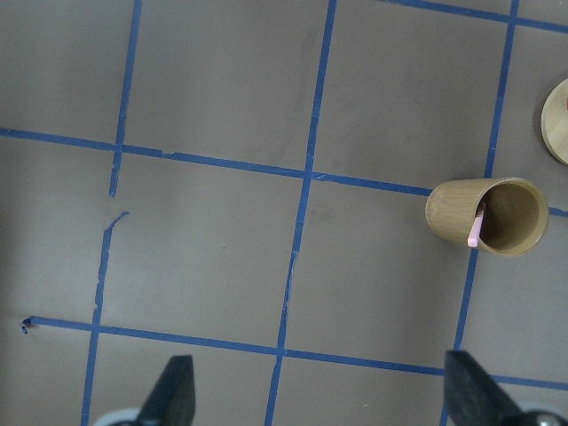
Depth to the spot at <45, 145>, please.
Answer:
Approximately 52.2cm
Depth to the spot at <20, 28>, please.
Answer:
Approximately 51.1cm
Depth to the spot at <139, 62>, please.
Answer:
Approximately 51.8cm
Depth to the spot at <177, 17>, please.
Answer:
Approximately 51.6cm
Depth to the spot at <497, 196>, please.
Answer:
Approximately 50.1cm
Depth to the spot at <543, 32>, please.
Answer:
Approximately 53.2cm
